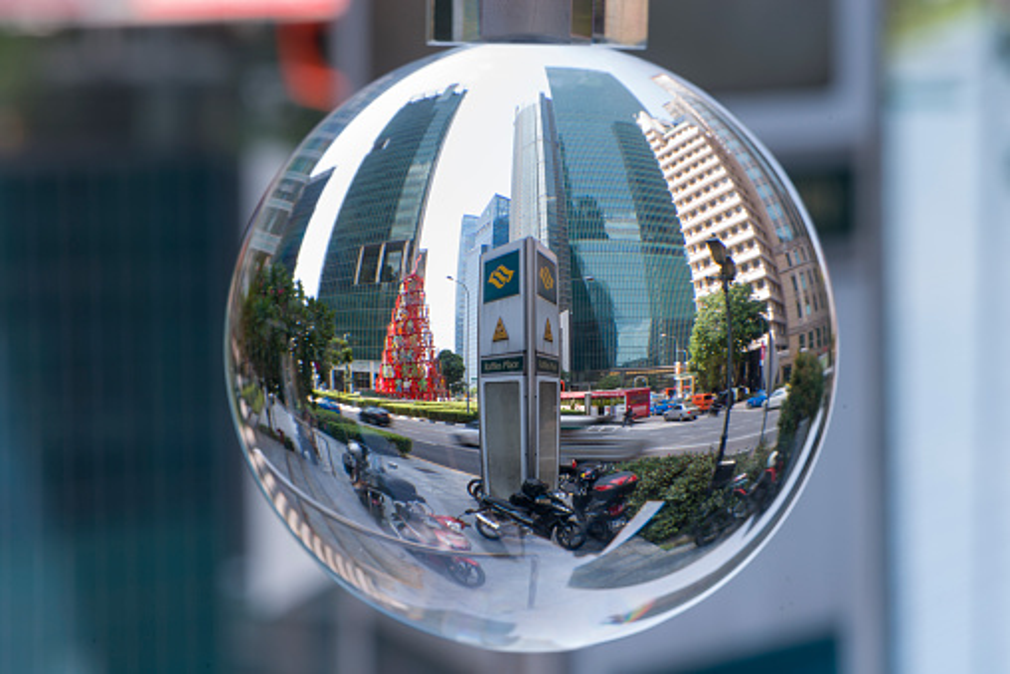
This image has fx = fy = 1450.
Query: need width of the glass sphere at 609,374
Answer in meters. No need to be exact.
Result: ~0.08 meters
